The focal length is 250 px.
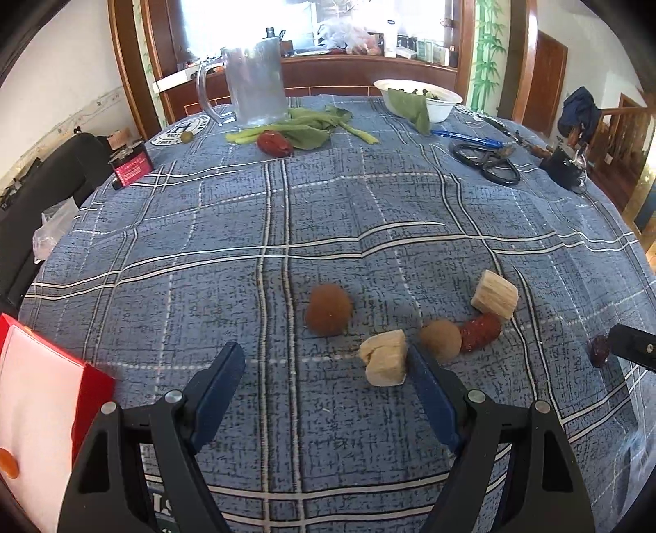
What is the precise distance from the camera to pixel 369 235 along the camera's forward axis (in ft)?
0.53

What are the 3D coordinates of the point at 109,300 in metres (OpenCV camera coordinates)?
(-0.170, 0.018, 0.144)

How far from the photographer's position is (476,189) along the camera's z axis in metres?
0.19

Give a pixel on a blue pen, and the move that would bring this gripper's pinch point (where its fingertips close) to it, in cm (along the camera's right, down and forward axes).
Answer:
(466,137), offset (20.0, -23.2, 14.6)

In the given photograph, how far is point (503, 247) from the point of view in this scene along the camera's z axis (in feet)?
0.53

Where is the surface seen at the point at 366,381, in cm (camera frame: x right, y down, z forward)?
(1.9, 4.9, 11.0)

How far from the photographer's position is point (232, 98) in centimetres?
25.8

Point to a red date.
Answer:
[481,331]

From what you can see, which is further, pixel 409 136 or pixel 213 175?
pixel 409 136

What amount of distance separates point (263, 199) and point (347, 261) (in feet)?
0.31

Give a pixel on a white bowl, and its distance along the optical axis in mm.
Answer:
(444, 110), 289 mm

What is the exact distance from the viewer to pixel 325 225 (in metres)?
0.17

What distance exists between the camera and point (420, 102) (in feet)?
0.87

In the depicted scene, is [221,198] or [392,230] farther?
[221,198]

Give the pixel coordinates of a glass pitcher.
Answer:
[256,85]

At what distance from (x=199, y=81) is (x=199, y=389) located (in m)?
0.34

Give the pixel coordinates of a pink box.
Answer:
(130, 169)

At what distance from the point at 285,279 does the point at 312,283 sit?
0.054 ft

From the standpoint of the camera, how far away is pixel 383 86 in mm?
317

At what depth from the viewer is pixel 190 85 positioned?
0.66 m

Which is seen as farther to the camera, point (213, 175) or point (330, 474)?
point (213, 175)
